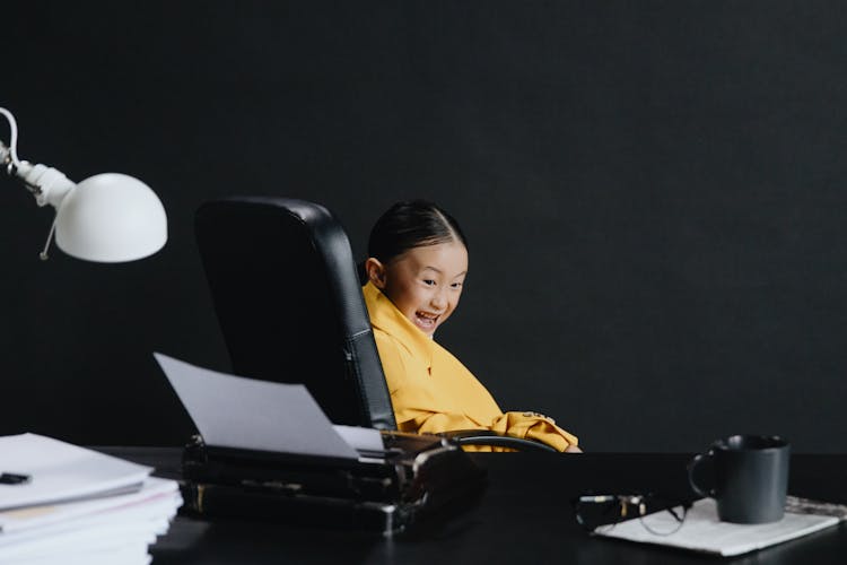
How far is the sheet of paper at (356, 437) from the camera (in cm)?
242.1
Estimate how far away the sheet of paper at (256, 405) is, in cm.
235.9
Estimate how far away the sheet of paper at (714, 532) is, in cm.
226.9
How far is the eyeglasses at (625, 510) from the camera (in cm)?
235.5
